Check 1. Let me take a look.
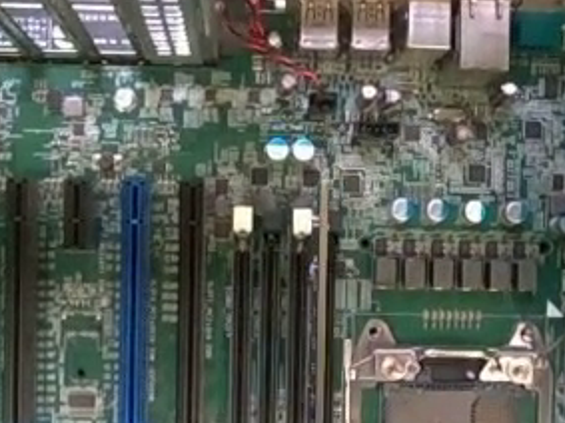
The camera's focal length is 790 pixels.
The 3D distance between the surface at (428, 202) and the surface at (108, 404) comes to 14 centimeters.
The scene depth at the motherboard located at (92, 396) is 28 centimeters.
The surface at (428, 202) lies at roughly 29 centimeters from the camera.
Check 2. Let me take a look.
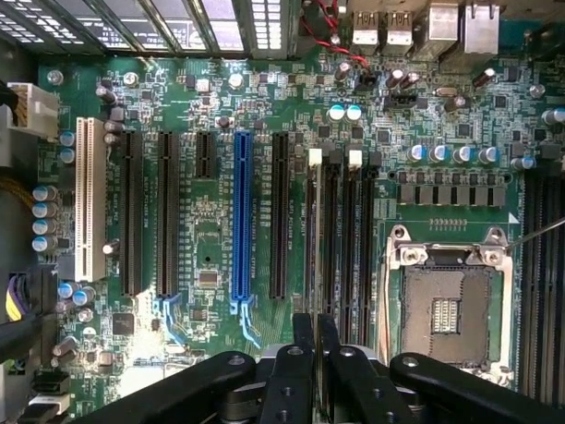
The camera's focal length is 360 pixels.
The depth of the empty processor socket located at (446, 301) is 20 centimeters.
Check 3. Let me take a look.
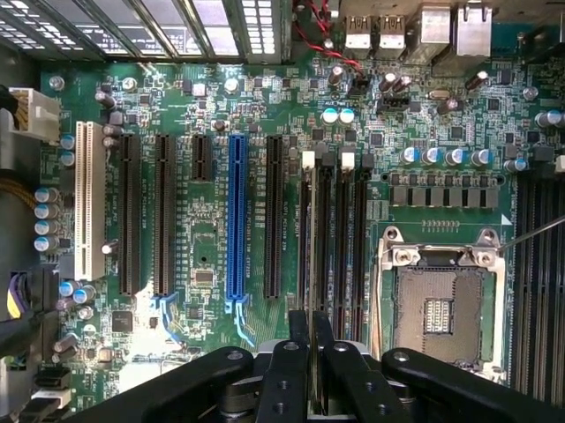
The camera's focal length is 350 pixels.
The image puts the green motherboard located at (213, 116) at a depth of 20 centimeters.
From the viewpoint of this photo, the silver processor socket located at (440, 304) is 20 centimeters away.
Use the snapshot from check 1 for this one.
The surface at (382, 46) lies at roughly 28 centimeters from the camera.
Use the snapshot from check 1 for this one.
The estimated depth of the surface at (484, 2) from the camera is 27 centimeters.
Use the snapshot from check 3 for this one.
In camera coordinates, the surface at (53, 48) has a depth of 18 centimeters.
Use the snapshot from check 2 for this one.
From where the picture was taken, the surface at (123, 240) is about 19 centimeters away.
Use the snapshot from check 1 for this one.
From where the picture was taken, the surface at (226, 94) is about 29 centimeters away.
